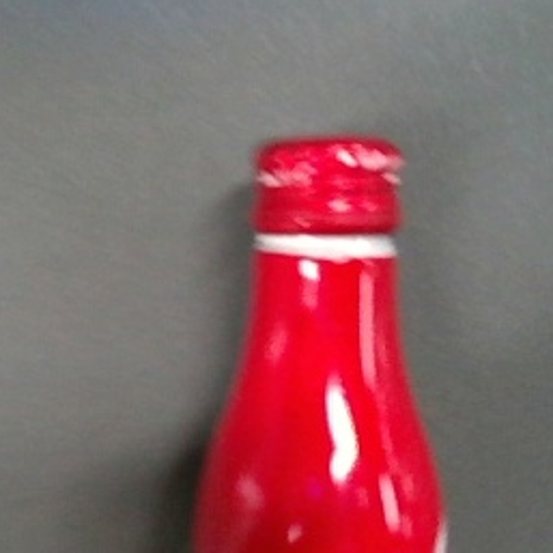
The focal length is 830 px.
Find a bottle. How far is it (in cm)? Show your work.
Location: (319, 536)
Endpoints: (196, 520), (444, 520)
Apparent size = 444 - 196 = 248 px
True size ≈ 4.8 cm
Distance from the camera = focal length * true size / apparent size = 830 * 4.8 / 248 = 16.1 cm
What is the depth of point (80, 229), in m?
0.180
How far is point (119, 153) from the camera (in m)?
0.177
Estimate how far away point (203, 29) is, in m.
0.172
